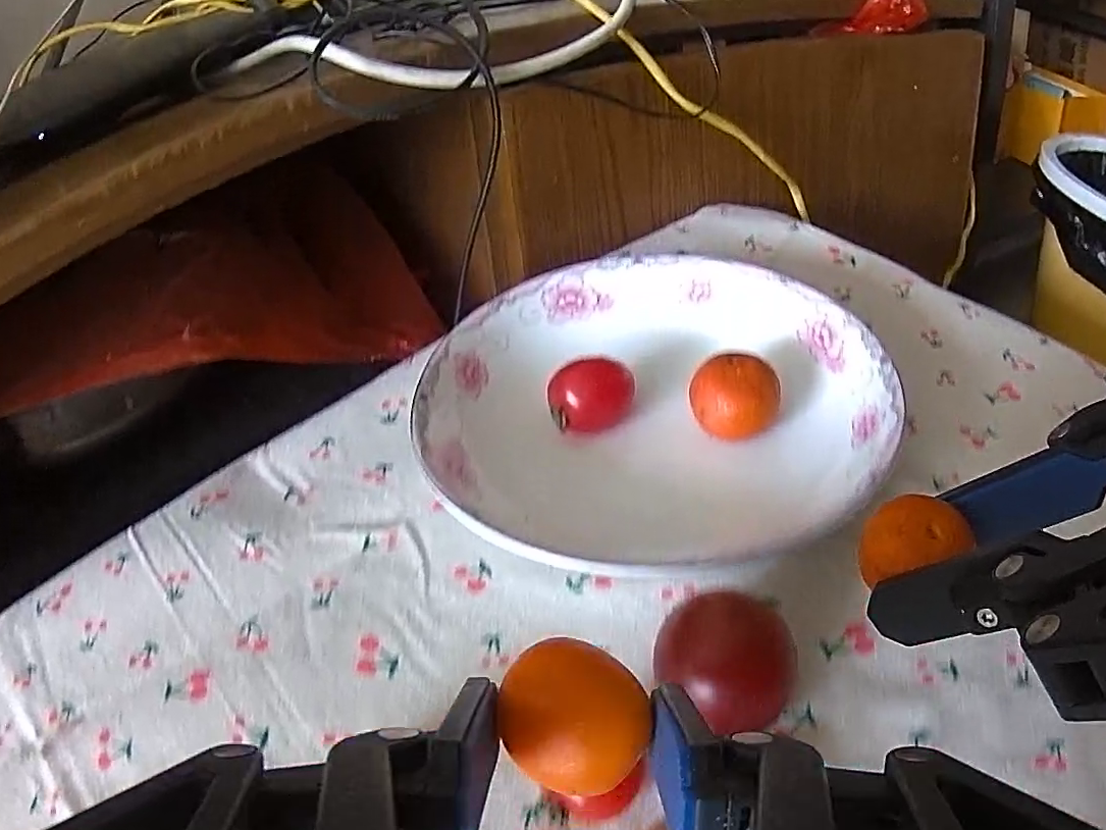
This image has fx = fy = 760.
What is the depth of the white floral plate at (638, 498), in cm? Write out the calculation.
Real size: about 17.5 cm
Edges: (412, 414), (903, 414)
Size in pixels = 903 - 412 = 491 px
Depth = focal length * real size / size in pixels = 760 * 17.5 / 491 = 27.1 cm
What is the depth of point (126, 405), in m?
0.345
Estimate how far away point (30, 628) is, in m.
0.241
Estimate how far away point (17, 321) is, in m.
0.314
